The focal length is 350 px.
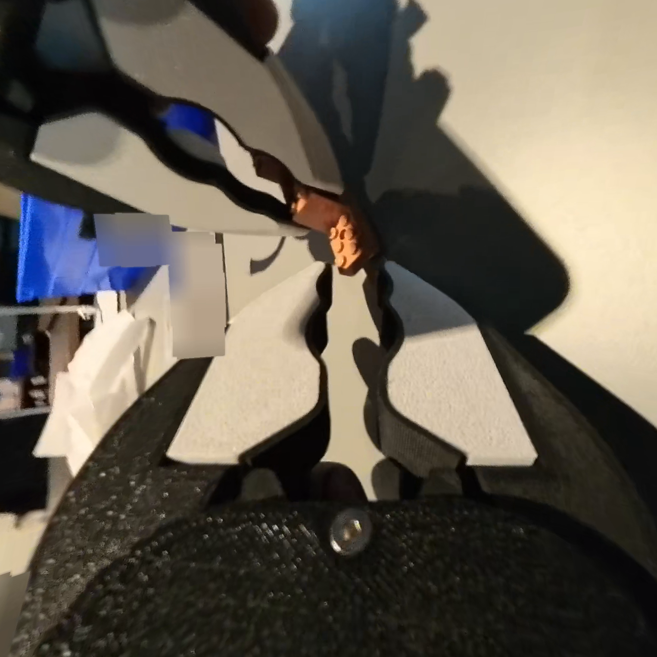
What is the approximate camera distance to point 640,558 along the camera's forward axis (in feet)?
0.164

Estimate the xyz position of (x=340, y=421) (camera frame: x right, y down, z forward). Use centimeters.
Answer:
(0.7, 4.3, 17.1)

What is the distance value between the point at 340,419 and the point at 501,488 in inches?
4.54

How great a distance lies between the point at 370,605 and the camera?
4.6 cm

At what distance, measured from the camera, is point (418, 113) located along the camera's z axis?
13.0 centimetres

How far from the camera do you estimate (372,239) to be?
0.460ft

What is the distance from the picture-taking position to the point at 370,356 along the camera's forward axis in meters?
0.155

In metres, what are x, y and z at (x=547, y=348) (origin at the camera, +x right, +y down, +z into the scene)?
(0.066, 0.005, 0.100)

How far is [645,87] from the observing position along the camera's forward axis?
77 mm

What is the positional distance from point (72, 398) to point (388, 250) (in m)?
0.440

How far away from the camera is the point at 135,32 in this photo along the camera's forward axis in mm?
88

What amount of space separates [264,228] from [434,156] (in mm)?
73

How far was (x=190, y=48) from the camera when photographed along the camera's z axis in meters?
0.091

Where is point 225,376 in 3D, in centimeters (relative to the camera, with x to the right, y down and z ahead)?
(-2.3, 1.0, 8.2)

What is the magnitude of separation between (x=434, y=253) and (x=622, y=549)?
99mm

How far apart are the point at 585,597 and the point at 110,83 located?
0.539 feet

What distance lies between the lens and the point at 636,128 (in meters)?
0.079

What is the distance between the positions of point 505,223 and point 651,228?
37 millimetres
